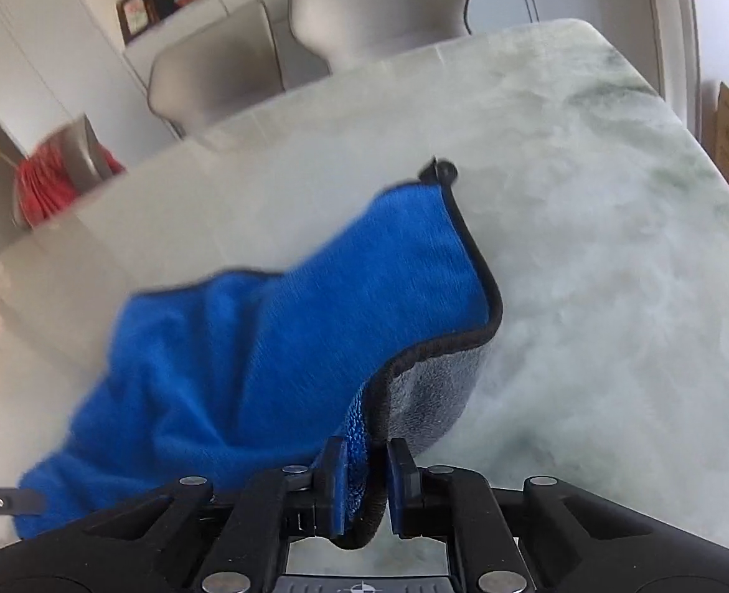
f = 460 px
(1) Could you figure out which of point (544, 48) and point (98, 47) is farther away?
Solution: Point (98, 47)
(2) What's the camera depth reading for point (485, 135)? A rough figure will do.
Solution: 38 cm
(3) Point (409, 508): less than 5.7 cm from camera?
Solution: No
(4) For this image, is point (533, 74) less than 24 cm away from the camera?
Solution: No
